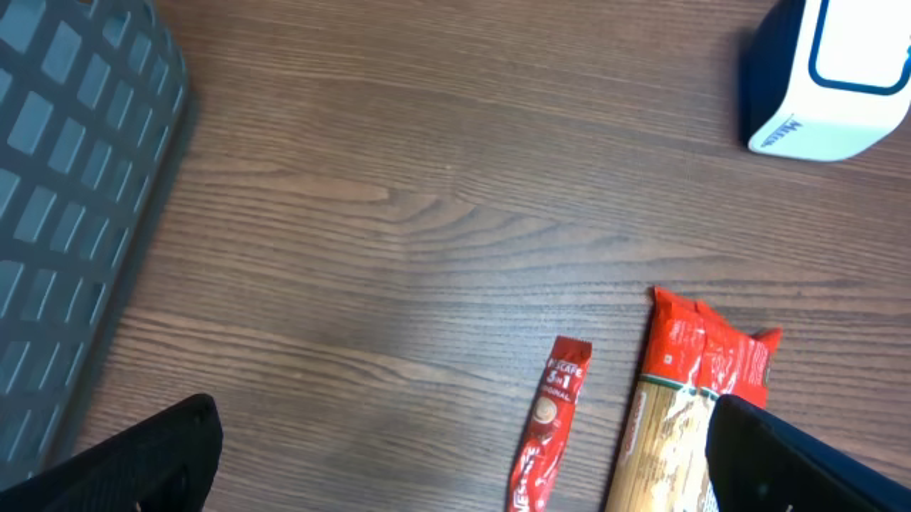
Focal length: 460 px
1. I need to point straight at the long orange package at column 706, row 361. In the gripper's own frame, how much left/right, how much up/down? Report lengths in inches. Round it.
7 inches right, 5 inches down
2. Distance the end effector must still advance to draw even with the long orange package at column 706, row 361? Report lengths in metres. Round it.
0.18 metres
